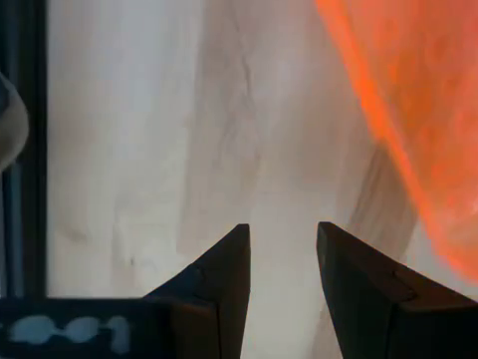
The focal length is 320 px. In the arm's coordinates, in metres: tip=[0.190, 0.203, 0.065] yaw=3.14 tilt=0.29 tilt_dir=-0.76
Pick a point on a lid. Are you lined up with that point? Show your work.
Lid: pixel (454, 120)
Where the gripper would land: (304, 198)
Offset right in the picture ≈ 0.072 m
Offset up in the picture ≈ 0.041 m
Picture right, in the arm's axes = (cos(yaw), sin(yaw)) = (cos(3.14), sin(3.14)) = (-1.000, 0.002)
Picture up, in the arm's axes = (-sin(yaw), cos(yaw)) = (-0.002, -1.000)
Move = offset right × picture right + offset up × picture up = 0.072 × (-1.000, 0.002) + 0.041 × (-0.002, -1.000) = (-0.072, -0.041) m
Goal = tip + move = (0.190, 0.203) + (-0.072, -0.041) = (0.118, 0.162) m
Distance to move = √((-0.072)² + (-0.041)²) = 0.083 m
Lined up (within 0.02 m)? 0.083 ≥ 0.02, so no
